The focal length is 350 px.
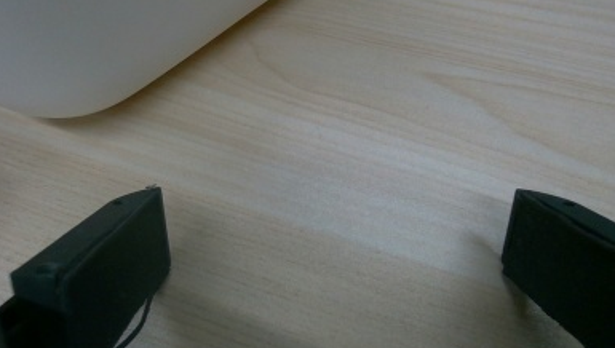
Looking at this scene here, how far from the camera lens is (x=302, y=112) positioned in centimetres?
12.1

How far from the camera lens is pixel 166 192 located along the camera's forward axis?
0.348 ft

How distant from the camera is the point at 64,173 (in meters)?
0.109

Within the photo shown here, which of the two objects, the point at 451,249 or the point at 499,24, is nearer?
the point at 451,249

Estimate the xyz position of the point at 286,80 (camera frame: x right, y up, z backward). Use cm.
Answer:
(-0.8, 3.4, -12.8)

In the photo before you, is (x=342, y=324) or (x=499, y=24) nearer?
(x=342, y=324)

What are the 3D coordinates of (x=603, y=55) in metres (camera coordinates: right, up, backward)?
(0.114, 0.046, -0.135)

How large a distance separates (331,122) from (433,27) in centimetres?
6.4

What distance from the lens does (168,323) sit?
8.8 cm

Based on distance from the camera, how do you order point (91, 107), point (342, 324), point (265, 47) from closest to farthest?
point (342, 324) → point (91, 107) → point (265, 47)

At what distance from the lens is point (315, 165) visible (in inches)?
4.36

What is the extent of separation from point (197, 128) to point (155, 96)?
2.2cm

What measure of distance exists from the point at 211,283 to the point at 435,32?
125 mm

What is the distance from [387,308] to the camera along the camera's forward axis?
9.1 cm

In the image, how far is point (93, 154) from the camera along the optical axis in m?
0.112

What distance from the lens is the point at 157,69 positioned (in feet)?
0.395

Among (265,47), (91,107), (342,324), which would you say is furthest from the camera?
(265,47)

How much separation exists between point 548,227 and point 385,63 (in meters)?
0.084

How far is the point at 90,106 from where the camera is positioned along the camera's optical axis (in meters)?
0.115

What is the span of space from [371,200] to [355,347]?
0.134 ft

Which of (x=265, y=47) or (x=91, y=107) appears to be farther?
(x=265, y=47)

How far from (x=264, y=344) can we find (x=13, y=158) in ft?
0.331

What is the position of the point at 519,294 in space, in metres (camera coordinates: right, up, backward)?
(0.057, -0.032, -0.093)
